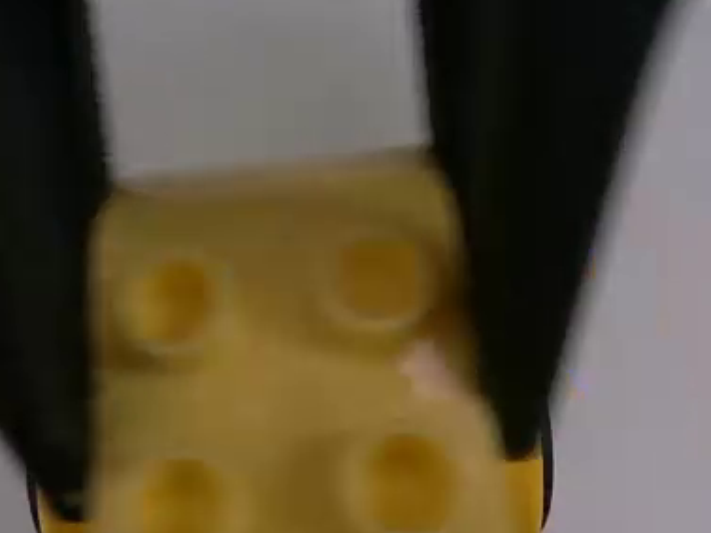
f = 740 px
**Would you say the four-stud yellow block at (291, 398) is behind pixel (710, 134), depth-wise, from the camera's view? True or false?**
false

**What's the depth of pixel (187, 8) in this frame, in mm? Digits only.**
161

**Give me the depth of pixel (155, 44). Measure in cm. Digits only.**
15.4

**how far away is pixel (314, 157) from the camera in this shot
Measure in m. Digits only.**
0.139

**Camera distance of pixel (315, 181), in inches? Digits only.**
2.5

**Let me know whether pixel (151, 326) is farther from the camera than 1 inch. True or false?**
true

